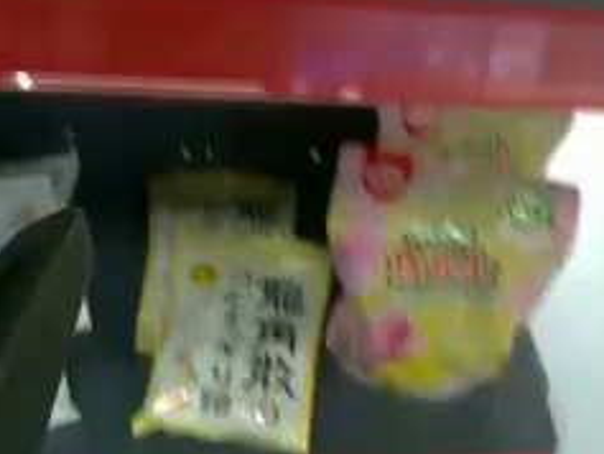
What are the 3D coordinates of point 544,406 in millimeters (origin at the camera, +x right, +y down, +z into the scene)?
(205, 153, 694)

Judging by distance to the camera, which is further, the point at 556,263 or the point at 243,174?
the point at 243,174

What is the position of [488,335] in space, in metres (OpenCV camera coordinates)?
(0.147, 0.086, 0.651)

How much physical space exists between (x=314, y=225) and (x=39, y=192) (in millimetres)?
243

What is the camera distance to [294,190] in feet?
2.633

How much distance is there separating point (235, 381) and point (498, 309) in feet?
0.686

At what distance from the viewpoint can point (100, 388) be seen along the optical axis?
0.658 meters

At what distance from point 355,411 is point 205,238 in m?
0.198

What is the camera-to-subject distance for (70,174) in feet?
2.478

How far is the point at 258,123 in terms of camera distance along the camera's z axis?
2.556 feet

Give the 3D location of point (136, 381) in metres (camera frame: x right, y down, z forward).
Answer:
(-0.130, 0.123, 0.667)

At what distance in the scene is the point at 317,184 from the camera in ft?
2.683

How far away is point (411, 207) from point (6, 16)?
1.159ft

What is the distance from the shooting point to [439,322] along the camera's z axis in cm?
63.6

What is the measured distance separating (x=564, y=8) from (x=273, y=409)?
0.413 metres

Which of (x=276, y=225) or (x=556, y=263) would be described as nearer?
(x=556, y=263)

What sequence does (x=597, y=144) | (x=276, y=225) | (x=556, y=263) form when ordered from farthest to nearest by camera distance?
(x=597, y=144) → (x=276, y=225) → (x=556, y=263)

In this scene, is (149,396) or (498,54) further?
(149,396)

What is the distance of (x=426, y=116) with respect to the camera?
0.625 meters

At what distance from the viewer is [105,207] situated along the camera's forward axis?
2.543 feet

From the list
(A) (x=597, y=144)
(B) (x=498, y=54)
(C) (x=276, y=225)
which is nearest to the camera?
(B) (x=498, y=54)

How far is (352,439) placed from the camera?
656mm

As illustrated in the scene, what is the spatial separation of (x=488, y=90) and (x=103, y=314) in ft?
1.509
